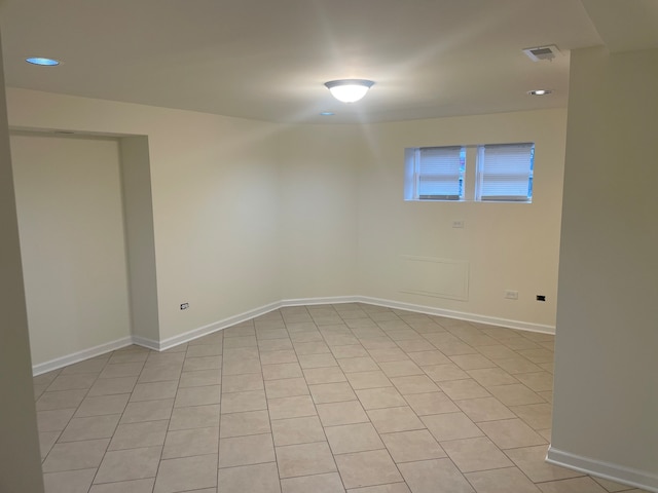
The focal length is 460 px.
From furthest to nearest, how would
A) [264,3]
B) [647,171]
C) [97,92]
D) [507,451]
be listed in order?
1. [97,92]
2. [507,451]
3. [647,171]
4. [264,3]

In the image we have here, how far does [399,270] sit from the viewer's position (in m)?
6.12

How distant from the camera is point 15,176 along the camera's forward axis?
396cm

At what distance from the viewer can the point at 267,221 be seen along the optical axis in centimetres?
597

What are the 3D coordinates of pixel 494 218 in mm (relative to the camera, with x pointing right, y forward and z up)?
(1898, 5344, 325)

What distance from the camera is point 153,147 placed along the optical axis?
4477 millimetres

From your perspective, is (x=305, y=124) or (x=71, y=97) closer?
(x=71, y=97)

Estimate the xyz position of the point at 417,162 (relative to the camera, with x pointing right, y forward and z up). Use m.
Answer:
(1.14, 5.94, 1.07)

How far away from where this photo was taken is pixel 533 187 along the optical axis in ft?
16.6

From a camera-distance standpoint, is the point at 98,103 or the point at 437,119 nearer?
the point at 98,103

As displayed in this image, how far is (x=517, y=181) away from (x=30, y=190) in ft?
16.0

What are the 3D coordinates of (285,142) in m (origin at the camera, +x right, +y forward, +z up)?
(-0.57, 6.02, 1.35)

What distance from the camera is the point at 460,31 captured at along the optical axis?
2.16m

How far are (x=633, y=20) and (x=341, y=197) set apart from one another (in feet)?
14.8

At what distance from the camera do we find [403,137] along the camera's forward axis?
19.1ft

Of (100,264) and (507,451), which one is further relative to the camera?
(100,264)

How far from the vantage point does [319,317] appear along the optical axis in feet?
19.1

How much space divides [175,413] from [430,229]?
12.0ft

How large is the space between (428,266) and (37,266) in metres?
4.23

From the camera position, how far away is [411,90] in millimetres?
3682

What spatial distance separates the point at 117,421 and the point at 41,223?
1.92 metres

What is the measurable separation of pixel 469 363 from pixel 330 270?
2495 millimetres

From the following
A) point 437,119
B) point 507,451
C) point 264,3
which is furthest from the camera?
point 437,119
